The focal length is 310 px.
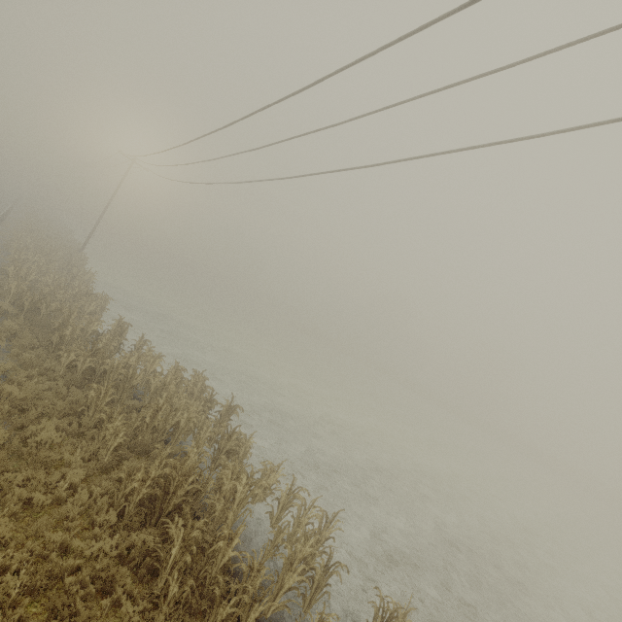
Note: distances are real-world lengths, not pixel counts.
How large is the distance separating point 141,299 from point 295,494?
28.0 m

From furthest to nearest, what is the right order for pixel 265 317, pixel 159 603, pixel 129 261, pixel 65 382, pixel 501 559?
1. pixel 265 317
2. pixel 129 261
3. pixel 501 559
4. pixel 65 382
5. pixel 159 603

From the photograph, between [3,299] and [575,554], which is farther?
[575,554]

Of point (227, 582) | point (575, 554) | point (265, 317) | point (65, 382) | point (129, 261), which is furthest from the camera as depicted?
point (265, 317)

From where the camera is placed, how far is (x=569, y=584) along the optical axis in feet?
52.7

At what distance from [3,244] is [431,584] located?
34.8m

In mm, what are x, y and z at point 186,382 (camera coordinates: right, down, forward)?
(-5465, 3126, 13609)

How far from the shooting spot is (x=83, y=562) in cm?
635

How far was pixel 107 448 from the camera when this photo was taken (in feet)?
29.7

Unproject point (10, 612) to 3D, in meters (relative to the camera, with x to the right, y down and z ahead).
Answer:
(-4.98, 5.00, 5.15)

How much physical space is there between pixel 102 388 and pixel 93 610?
6.47 metres

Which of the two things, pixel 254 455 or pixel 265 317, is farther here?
pixel 265 317

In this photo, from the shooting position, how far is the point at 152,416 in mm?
10461

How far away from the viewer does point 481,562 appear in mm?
14148

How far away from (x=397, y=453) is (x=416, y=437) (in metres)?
9.04

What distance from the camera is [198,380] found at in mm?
15078

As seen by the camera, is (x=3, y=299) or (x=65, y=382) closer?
(x=65, y=382)

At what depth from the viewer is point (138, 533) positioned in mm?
6965

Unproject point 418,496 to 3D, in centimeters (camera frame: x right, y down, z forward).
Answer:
(612, 1055, 1772)

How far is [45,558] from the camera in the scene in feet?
20.9
